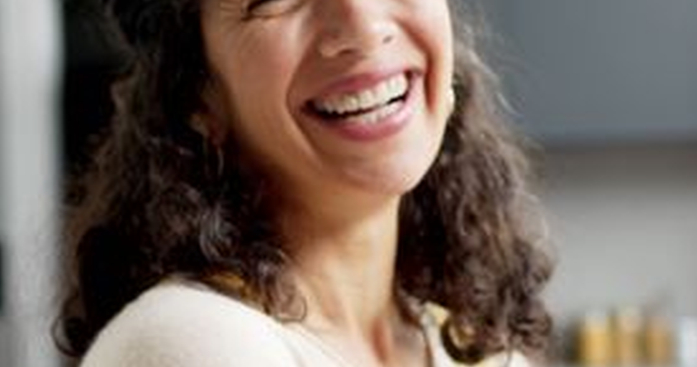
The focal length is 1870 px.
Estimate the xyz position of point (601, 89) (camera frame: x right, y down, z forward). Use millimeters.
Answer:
(904, -334, 6720)

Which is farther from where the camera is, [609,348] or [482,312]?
[609,348]

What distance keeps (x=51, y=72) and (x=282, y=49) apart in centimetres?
595

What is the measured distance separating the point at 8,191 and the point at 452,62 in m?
5.87

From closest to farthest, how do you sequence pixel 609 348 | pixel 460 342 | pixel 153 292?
pixel 153 292 → pixel 460 342 → pixel 609 348

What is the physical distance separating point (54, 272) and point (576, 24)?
18.0ft

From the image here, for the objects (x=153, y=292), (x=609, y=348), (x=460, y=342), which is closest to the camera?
(x=153, y=292)

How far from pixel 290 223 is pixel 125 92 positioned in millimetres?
151

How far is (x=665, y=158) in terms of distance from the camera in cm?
709

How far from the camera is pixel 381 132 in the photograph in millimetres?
1180

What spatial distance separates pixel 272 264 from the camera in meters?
1.18

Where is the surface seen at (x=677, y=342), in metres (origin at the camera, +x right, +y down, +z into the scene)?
(1.19, 0.58, 6.79)

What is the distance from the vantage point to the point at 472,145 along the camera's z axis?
148 centimetres

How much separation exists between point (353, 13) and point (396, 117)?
2.8 inches

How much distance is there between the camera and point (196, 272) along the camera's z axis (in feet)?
3.87

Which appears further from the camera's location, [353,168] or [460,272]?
[460,272]

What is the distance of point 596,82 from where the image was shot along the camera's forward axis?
6.72 meters

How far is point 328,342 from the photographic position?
3.98ft

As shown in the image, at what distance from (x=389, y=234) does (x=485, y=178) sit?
21 cm

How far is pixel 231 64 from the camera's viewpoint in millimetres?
1189

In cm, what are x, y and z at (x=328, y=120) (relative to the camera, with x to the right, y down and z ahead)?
(-1, -4, 117)

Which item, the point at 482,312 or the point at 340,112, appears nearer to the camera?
the point at 340,112

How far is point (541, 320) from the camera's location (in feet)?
4.88
